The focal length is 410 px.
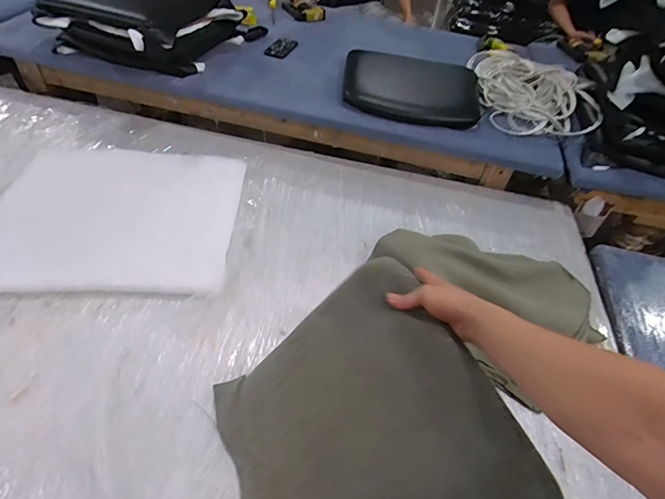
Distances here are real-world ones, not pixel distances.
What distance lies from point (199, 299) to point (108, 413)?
279mm

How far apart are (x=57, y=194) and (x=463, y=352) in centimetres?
106.3

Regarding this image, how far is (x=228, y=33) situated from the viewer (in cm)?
150.4

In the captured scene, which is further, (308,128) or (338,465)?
(308,128)

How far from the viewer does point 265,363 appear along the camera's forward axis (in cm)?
74.2

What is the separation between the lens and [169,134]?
4.426ft

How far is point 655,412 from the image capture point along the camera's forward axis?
0.345 meters

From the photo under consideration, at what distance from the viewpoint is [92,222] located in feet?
3.357

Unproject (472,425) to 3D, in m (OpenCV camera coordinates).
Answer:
(0.163, 0.205, 0.476)

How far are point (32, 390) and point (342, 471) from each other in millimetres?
604

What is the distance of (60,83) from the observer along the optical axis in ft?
4.763

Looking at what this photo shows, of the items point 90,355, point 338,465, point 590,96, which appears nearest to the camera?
point 338,465

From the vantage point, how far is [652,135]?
116.0cm

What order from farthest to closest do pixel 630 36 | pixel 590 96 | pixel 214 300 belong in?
pixel 590 96 → pixel 630 36 → pixel 214 300

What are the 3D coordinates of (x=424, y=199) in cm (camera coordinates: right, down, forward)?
(28.1, -15.1, 124.8)

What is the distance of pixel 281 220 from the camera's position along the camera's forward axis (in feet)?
3.662

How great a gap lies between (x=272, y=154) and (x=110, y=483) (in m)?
0.968

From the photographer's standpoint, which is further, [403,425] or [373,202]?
[373,202]

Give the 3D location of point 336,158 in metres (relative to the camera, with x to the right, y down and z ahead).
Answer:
(0.012, -0.306, 1.371)

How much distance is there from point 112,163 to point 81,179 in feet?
0.307

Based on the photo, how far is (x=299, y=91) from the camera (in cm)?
137.1

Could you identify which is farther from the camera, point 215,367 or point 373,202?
point 373,202

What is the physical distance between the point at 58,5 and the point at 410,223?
4.116 ft
